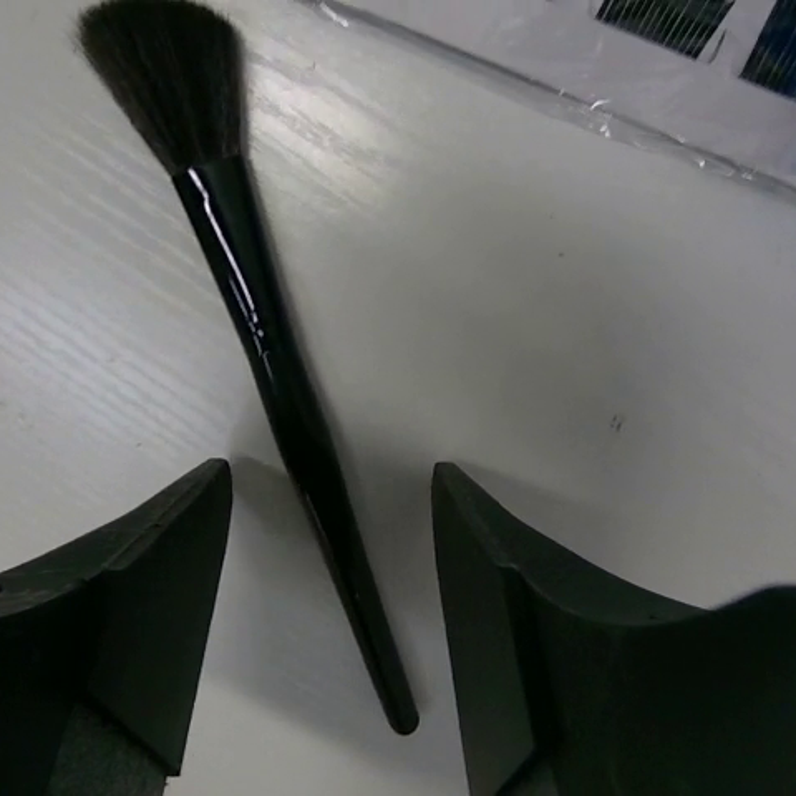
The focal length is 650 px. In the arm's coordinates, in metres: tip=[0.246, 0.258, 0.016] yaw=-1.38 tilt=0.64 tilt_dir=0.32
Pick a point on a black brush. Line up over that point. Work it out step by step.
Black brush: pixel (165, 57)
Spot straight below the gripper: (329, 476)
Gap right in the image ≈ -0.029 m
Gap up in the image ≈ 0.087 m
Image right, in the arm's axes = (cos(yaw), sin(yaw)) = (cos(-1.38), sin(-1.38)) = (0.190, -0.982)
Image up, in the arm's axes = (-sin(yaw), cos(yaw)) = (0.982, 0.190)
Move = gap right · image right + gap up · image up = -0.029 · (0.190, -0.982) + 0.087 · (0.982, 0.190) = (0.080, 0.045) m
Target = tip + move = (0.246, 0.258) + (0.080, 0.045) = (0.326, 0.303) m
Distance to move = √(0.080² + 0.045²) = 0.092 m
Lined up to begin with (within 0.02 m)? 0.092 ≥ 0.02, so no
